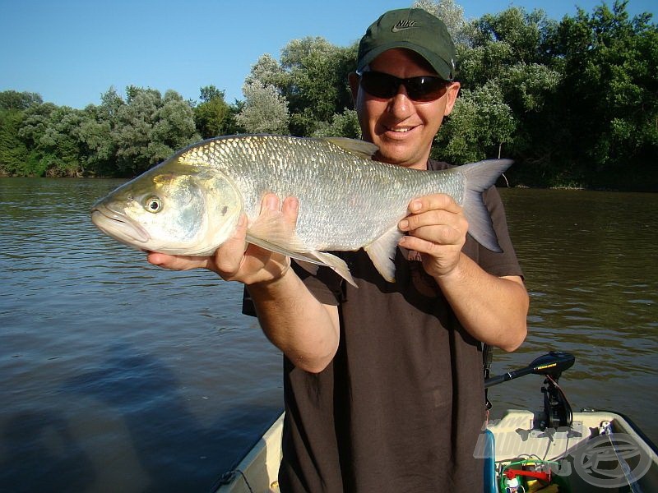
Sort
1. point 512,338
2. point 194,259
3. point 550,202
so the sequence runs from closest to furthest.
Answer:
point 194,259 → point 512,338 → point 550,202

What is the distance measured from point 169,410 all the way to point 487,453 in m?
4.25

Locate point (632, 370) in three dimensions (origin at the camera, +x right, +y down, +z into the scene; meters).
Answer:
(3.51, 1.44, 5.96)

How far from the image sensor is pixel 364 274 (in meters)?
2.01

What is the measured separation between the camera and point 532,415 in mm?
3541

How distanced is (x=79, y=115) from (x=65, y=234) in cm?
4020

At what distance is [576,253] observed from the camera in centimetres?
1263

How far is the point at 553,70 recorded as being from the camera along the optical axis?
3130 cm

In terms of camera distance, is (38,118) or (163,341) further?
(38,118)

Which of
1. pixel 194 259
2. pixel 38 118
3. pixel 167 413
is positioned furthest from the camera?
pixel 38 118

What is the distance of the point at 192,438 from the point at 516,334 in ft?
13.3

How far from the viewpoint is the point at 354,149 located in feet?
6.86

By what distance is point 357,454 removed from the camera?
1.84 m

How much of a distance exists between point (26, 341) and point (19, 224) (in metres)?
12.9

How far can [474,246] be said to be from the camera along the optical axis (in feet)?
7.10

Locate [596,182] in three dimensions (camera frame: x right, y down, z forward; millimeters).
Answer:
(16236, -3866, 31266)

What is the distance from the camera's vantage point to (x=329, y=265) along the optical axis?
182 centimetres

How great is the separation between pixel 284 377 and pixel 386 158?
1047 mm

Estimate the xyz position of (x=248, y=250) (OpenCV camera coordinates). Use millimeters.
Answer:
(-274, 13, 1759)

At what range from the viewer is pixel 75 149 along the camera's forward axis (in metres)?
51.6

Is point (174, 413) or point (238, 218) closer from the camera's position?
point (238, 218)

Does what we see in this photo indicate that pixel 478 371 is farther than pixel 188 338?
No

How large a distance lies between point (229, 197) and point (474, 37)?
121 ft
